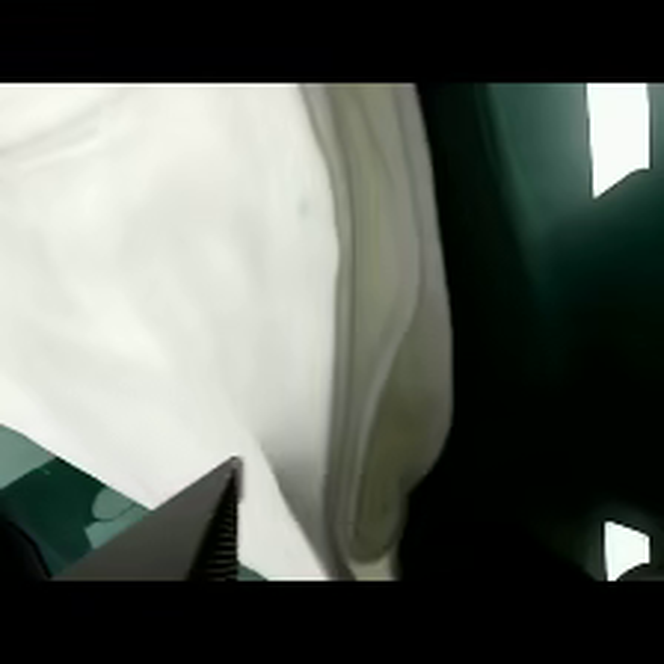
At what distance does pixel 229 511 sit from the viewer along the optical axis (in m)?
0.143

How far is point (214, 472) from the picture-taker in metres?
0.156

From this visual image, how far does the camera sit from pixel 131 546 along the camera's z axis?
0.380 ft

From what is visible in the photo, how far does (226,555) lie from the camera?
143 millimetres

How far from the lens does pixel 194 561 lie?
11.9 cm

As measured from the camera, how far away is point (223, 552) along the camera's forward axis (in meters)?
0.140

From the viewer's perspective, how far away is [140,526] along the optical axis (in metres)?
0.125

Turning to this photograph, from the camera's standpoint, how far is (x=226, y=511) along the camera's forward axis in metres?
0.140
